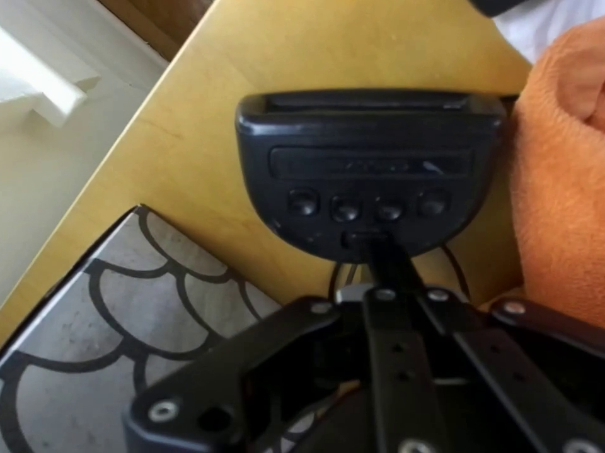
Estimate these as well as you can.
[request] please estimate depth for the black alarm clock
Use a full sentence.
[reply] Looking through the camera, the black alarm clock is about 0.153 m away.
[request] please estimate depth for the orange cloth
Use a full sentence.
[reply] Looking through the camera, the orange cloth is about 0.153 m away.
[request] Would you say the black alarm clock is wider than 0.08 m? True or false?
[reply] False.
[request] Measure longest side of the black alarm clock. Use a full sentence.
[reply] Based on the photo, the length of the black alarm clock is estimated at 0.085 m.
